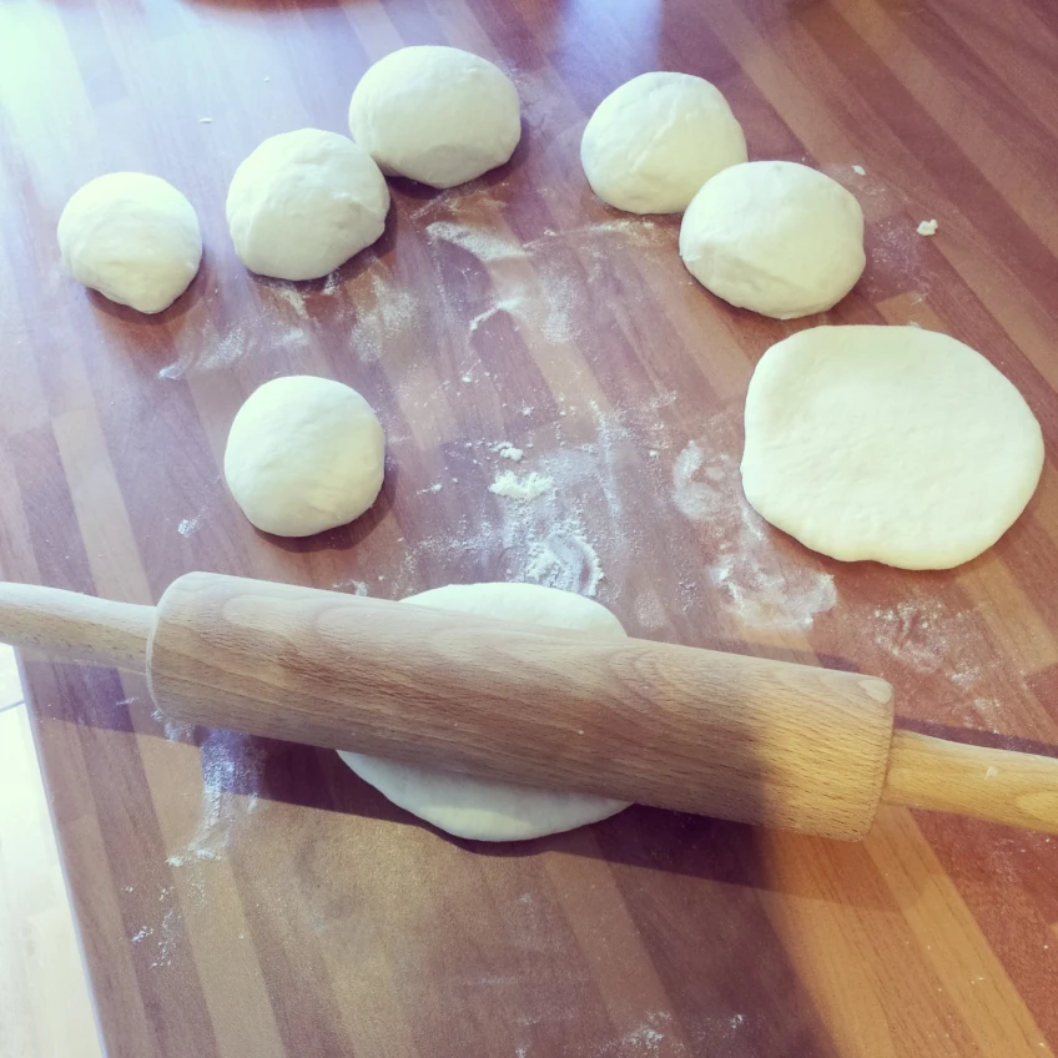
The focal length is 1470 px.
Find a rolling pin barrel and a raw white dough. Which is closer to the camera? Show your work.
Rolling pin barrel: pixel (528, 704), depth ≈ 47.8 cm
Raw white dough: pixel (887, 444), depth ≈ 57.7 cm
Comparison: 47.8 < 57.7
Closer: rolling pin barrel
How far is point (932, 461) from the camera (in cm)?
57.3
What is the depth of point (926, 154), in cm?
65.4
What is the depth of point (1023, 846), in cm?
52.1
